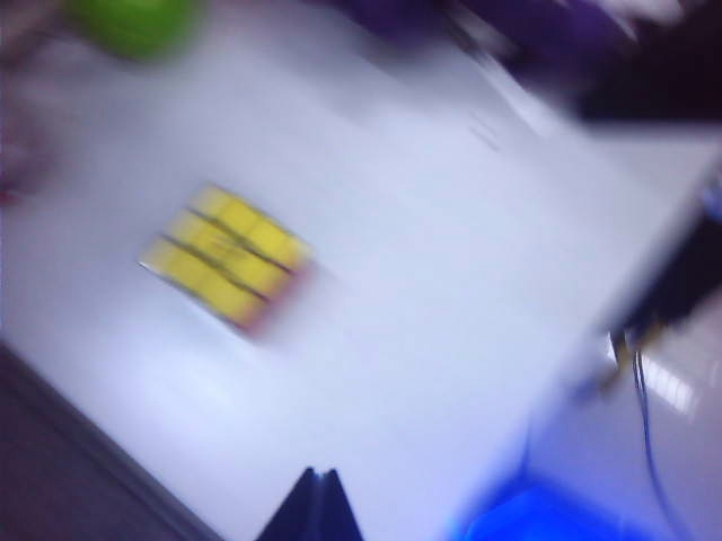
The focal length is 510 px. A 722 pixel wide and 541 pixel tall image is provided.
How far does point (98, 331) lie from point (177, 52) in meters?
0.20

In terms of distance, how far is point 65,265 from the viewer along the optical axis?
0.31m

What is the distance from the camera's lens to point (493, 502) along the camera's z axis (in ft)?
0.99

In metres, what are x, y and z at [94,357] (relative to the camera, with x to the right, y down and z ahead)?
(-0.162, 0.050, 0.301)

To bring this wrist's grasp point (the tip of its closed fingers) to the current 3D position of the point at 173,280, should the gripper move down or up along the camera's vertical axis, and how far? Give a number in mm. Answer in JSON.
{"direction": "up", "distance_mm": 34}

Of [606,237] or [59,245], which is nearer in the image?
[59,245]

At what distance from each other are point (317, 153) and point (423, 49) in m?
0.12

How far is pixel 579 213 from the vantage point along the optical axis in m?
0.35

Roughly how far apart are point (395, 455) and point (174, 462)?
0.414ft

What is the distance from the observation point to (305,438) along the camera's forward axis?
301 millimetres

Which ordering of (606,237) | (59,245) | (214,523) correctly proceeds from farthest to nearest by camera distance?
(606,237) → (59,245) → (214,523)

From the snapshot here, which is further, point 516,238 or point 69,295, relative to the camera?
point 516,238

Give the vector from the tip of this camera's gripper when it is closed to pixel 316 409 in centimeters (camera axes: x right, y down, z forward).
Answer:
(-2.3, 4.4, 21.0)

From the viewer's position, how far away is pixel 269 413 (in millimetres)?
302

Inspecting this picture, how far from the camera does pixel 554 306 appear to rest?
0.34 m

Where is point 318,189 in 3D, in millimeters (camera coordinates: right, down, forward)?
(-35, -55, 341)

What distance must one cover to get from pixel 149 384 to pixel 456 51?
1.017 feet

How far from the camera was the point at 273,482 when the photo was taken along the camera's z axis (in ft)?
0.96

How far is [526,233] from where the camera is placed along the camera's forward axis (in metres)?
0.35

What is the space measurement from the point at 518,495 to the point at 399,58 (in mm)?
304

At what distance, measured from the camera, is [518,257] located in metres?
0.34

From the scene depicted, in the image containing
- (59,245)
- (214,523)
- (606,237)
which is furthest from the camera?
(606,237)

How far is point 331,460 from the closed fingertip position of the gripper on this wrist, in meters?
0.22

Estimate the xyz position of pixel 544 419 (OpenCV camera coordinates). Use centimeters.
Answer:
(10.7, 9.1, 31.6)

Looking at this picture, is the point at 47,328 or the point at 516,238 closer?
the point at 47,328

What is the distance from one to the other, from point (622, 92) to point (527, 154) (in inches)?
10.34

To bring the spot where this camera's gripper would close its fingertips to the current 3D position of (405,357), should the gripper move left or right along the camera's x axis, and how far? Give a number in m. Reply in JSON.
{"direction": "right", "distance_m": 0.031}
